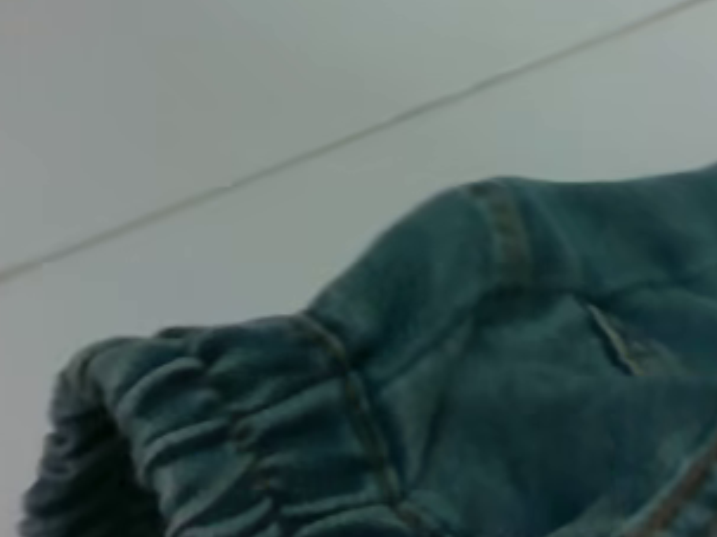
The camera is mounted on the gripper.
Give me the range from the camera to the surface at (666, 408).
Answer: 27.6 centimetres.
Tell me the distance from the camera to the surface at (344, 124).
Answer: 45.6 centimetres.
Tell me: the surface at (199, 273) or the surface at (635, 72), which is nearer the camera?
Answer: The surface at (199, 273).
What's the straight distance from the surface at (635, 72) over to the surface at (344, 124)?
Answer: 9.7 centimetres.
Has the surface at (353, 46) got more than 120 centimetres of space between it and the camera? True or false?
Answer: False.
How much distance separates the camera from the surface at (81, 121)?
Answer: 47.7 centimetres.
